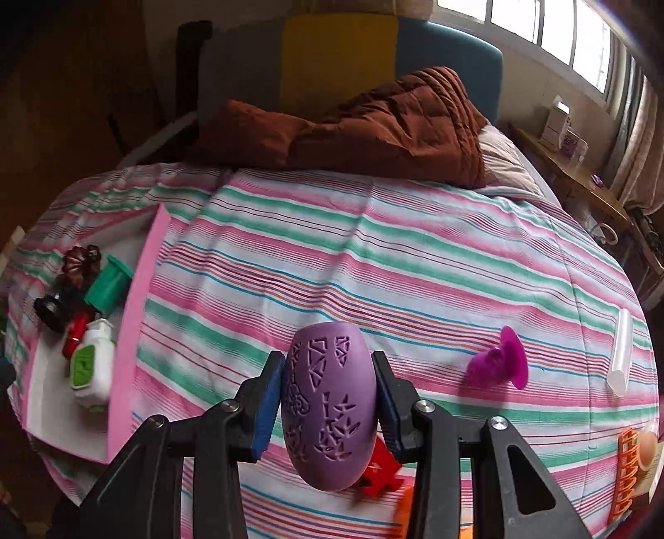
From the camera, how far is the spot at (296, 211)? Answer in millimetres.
295
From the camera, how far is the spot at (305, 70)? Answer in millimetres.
608
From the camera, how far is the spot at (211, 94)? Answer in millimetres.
700
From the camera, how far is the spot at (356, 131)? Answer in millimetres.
307
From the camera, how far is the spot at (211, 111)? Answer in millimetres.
760
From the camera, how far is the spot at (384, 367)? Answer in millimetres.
103
